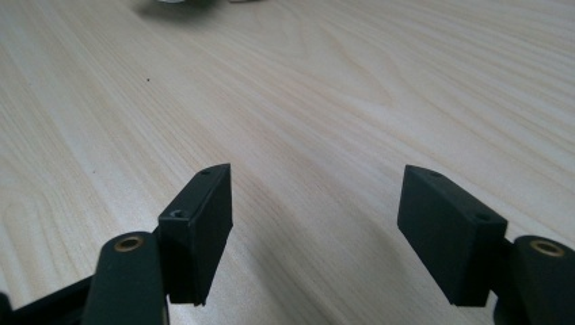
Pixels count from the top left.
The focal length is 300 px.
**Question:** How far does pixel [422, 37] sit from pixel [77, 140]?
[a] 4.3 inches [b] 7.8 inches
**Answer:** [b] 7.8 inches

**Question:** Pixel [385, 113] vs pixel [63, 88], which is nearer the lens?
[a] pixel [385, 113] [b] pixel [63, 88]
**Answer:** [a] pixel [385, 113]

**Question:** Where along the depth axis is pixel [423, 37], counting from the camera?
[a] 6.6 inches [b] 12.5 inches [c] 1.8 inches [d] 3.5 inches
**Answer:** [a] 6.6 inches

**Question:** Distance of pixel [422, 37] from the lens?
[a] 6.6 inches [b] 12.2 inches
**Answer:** [a] 6.6 inches

